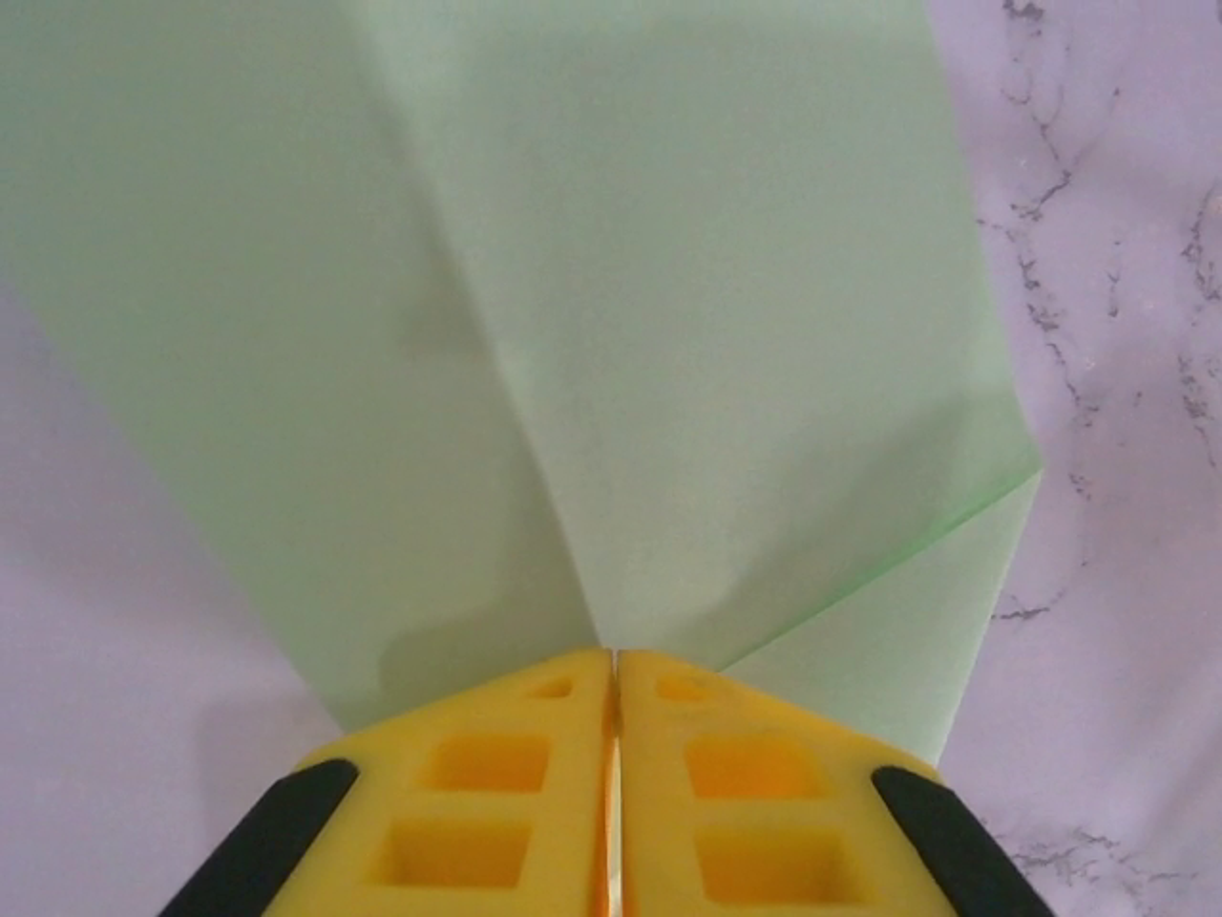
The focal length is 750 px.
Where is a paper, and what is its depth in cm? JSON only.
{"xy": [478, 306], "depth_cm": 7.8}
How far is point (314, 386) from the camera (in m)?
0.074
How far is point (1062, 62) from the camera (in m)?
0.099
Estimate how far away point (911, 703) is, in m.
0.113
